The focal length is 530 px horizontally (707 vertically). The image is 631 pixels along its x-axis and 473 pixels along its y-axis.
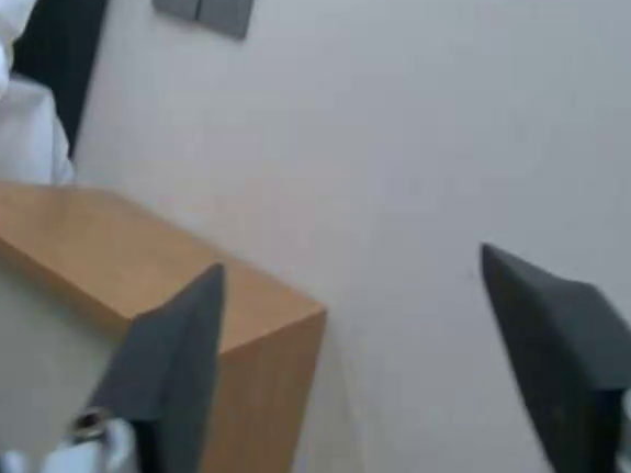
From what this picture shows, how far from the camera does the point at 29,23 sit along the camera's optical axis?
2.721 feet

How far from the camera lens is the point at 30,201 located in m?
0.647

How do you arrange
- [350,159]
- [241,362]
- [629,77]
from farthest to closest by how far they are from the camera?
[350,159]
[629,77]
[241,362]

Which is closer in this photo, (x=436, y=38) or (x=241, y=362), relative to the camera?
(x=241, y=362)

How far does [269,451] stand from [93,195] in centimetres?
39.2

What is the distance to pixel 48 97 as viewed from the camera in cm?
83.8

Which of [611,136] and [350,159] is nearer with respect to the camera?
[611,136]

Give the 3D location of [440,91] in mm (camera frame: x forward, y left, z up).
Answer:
(710, -165, 144)

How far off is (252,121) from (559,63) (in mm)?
421

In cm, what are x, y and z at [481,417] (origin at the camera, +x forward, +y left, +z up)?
(69.2, -21.5, -17.7)

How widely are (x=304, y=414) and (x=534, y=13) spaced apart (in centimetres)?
50.9

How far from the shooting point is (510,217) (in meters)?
0.680

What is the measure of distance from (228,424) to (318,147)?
1.141 ft

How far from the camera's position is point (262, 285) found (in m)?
0.726

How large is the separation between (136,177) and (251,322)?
39.0cm

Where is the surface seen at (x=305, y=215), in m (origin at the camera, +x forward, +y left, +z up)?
(0.772, 0.015, 0.022)

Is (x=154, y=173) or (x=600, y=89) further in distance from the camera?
(x=154, y=173)

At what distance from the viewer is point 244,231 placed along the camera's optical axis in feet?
2.637

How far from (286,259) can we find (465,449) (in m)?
0.313

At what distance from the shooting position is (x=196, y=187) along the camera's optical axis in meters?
0.831

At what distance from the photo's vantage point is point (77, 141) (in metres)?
0.907

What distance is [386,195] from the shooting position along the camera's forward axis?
28.87 inches

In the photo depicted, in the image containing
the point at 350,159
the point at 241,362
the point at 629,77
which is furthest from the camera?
the point at 350,159
